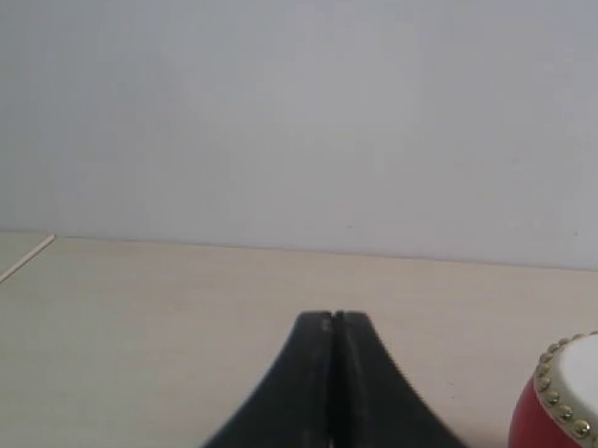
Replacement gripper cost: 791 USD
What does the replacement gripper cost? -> The replacement gripper costs 791 USD.
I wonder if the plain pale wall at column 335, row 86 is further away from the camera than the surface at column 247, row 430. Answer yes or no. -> Yes.
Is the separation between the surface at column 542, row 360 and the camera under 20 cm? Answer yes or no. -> No.
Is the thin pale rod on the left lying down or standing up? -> It's lying down flat on the surface.
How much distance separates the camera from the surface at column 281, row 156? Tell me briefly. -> It's about 64.4 cm away.
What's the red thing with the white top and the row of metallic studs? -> It looks like a small drum, though only part of it is in view.
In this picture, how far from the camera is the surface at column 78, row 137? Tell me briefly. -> Around 66.5 cm.
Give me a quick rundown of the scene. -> A pale wooden-looking surface stretches back to a plain light grey wall. A round red object with a white top and a studded rim is partly in view at the lower right, and a thin light-coloured stick lies at the left edge. The dark shape of the gripper shows at the bottom centre.
